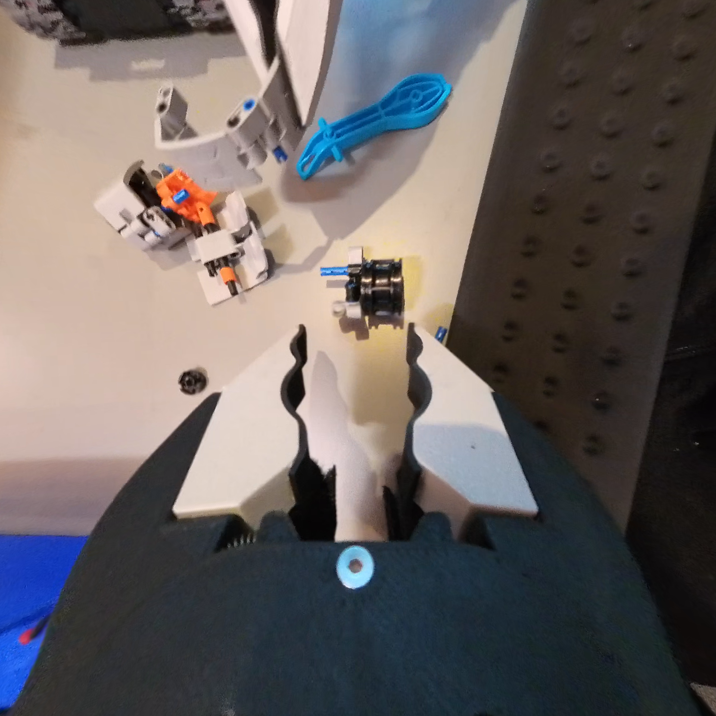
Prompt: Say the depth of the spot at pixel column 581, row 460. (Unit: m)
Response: 0.142 metres.

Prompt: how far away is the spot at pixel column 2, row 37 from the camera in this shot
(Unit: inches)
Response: 8.8 inches.

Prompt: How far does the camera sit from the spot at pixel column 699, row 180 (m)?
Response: 0.140 metres.

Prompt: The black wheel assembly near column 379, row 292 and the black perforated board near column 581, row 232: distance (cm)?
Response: 10.1 centimetres.

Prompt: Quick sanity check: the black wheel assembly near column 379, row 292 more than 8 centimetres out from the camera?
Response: Yes.

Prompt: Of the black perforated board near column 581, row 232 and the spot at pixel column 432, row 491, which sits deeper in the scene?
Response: The black perforated board near column 581, row 232.

